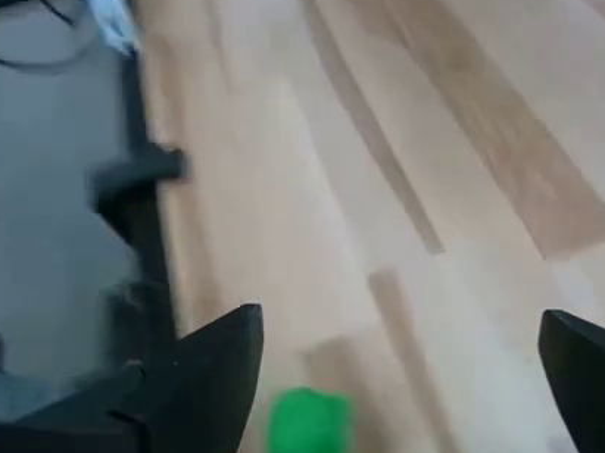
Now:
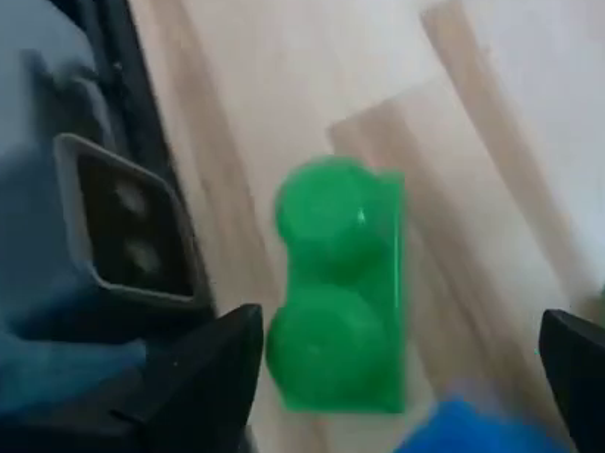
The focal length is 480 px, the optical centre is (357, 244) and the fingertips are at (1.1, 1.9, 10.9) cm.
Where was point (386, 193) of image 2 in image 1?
[339, 414]
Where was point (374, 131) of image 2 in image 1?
[331, 360]
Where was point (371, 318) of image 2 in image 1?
out of view
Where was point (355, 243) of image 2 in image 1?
[316, 449]
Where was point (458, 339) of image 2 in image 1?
out of view
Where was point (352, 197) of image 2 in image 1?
[318, 417]
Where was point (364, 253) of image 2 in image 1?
out of view
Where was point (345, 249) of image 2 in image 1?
out of view
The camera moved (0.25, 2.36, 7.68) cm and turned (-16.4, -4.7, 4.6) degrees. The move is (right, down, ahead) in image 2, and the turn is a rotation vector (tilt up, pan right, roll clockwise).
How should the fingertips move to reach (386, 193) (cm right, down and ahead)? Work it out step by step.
Same point in image 1: (339, 414)
Lens distortion: small
Corrected for the turn = (339, 414) rotated by (16.4, 4.7, -4.6) degrees = (386, 269)
Disparity in y = 269 - 193 = 76 px
Pixels from centre = 269 - 244 = 25 px
Depth = (focal length * move down - pixels from centre * move ahead) / disparity = (480 * 2.36 - 25 * 7.68) / 76 = (1132.8 - 192) / 76 = 940.8 / 76 = 12.4 cm
Right of the camera = (x - centre x) * depth / focal length = (386 - 357) * 12.4 / 480 = 0.7 cm
Down from the camera = (y - centre y) * depth / focal length = (193 - 244) * 12.4 / 480 = -1.3 cm
From the fingertips = (right, down, depth) - fingertips = (0.7, -1.3, 12.4) - (1.1, 1.9, 10.9) = (-0.4, -3.2, 1.5) cm
Between the fingers? no
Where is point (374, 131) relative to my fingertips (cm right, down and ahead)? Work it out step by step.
Same point in image 1: (331, 360)
Lens distortion: small
Corrected for the turn = (331, 360) rotated by (16.4, 4.7, -4.6) degrees = (374, 221)
Disparity in y = 221 - 131 = 90 px
Pixels from centre = 221 - 244 = -23 px
Depth = (focal length * move down - pixels from centre * move ahead) / disparity = (480 * 2.36 - (-23) * 7.68) / 90 = (1132.8 - (-176.64)) / 90 = 1309.44 / 90 = 14.5 cm
Right of the camera = (x - centre x) * depth / focal length = (374 - 357) * 14.5 / 480 = 0.5 cm
Down from the camera = (y - centre y) * depth / focal length = (131 - 244) * 14.5 / 480 = -3.4 cm
From the fingertips = (right, down, depth) - fingertips = (0.5, -3.4, 14.5) - (1.1, 1.9, 10.9) = (-0.6, -5.3, 3.6) cm
Between the fingers? no
